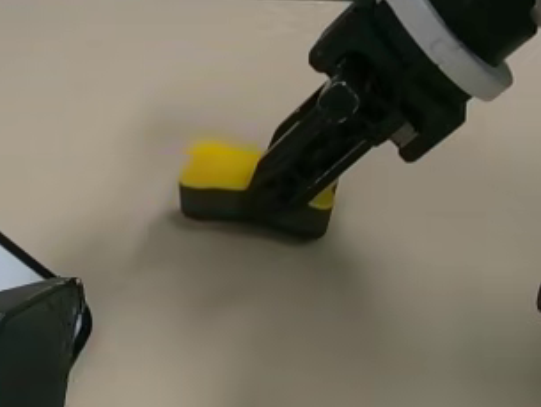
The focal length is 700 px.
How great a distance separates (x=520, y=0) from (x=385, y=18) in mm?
46

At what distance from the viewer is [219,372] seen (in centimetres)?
26.0

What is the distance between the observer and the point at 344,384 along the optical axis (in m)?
0.256

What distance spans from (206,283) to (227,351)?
0.040 m

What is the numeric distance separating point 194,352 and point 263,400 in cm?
3.5

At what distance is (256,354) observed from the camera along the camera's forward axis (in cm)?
26.8

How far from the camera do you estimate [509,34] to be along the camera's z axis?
0.236 metres

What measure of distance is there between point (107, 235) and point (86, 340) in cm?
6.9

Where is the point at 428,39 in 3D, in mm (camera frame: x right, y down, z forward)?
(52, -54, 237)

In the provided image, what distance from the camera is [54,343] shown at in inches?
3.55

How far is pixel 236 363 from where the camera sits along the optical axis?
263 millimetres

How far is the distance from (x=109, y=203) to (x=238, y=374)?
13.3 cm

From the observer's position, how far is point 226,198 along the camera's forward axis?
1.059 feet

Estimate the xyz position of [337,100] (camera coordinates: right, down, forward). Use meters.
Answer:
(0.024, -0.037, 0.261)

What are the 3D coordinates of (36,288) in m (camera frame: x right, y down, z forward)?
(-0.031, 0.011, 0.092)

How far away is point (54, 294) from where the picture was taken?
9.2 cm

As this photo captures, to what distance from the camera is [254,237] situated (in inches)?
12.82

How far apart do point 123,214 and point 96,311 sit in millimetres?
70
